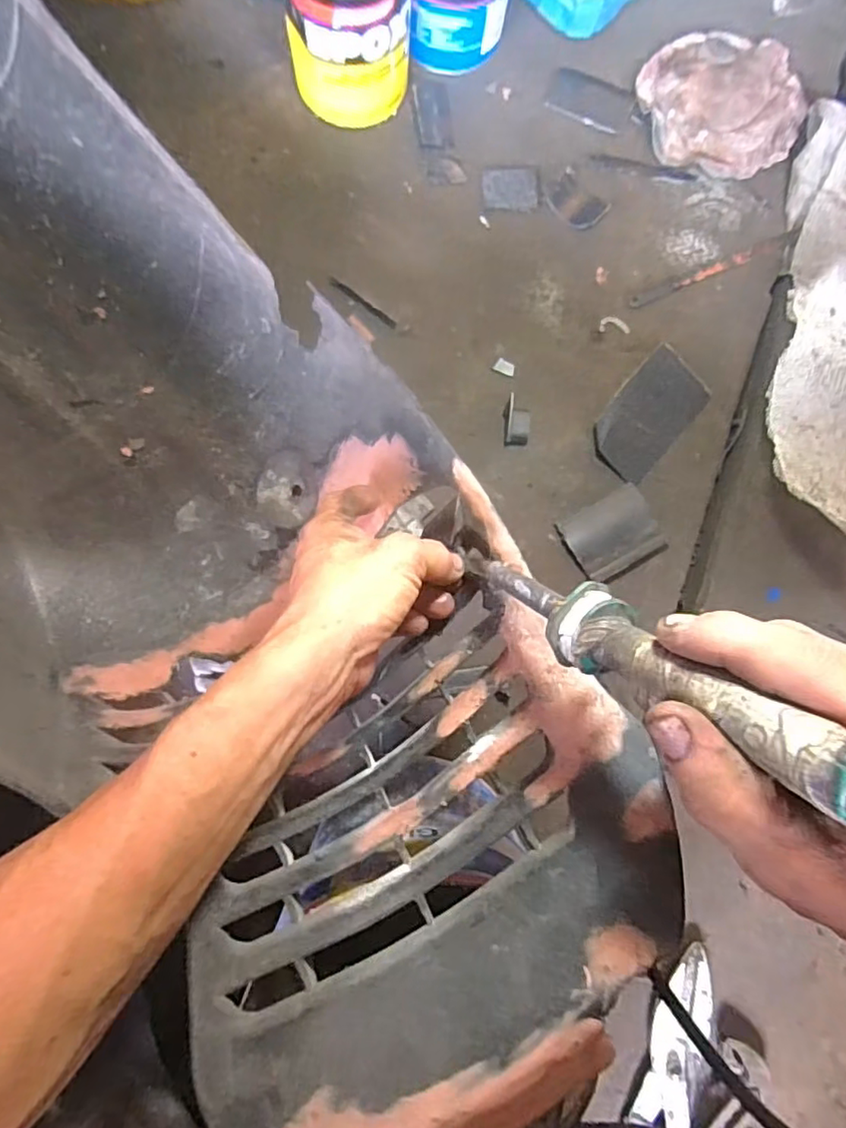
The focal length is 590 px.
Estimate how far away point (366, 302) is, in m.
0.54
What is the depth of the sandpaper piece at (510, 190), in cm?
55.6
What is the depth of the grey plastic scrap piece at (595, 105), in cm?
57.0
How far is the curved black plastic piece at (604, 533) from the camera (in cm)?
52.1
